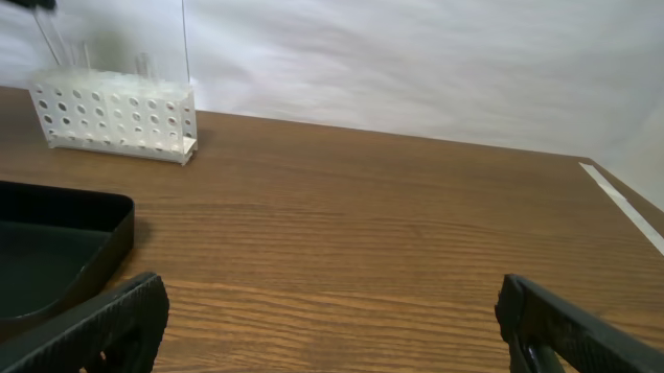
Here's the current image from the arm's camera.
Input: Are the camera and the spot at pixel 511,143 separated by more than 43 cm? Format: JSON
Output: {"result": true}
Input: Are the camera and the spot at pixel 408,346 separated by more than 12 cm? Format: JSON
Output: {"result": true}
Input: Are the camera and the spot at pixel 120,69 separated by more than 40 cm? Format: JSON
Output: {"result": true}
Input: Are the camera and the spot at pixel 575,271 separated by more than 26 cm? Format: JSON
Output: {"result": true}
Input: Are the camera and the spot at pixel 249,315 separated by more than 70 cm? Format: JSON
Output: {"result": false}
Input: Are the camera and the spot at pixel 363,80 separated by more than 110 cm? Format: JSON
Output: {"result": false}
